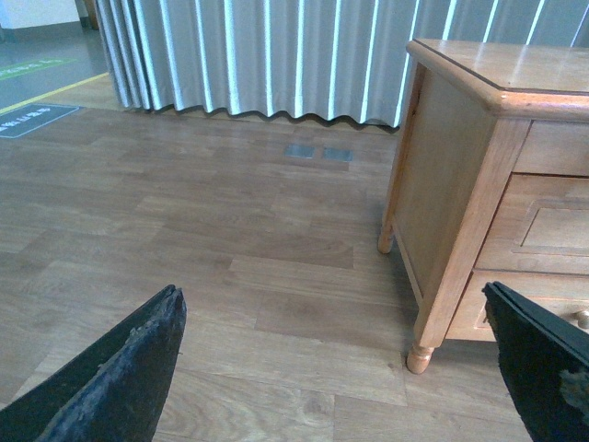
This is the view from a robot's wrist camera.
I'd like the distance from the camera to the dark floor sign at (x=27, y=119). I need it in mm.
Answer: 1816 millimeters
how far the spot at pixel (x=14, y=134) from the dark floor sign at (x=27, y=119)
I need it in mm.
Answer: 226 millimeters
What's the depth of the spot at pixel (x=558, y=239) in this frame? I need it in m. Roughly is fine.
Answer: 0.47 meters
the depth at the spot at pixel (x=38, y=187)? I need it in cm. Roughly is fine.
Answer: 123 centimeters
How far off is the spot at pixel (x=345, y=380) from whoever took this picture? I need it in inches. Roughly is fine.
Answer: 26 inches
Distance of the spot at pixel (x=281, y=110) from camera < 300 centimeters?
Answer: yes
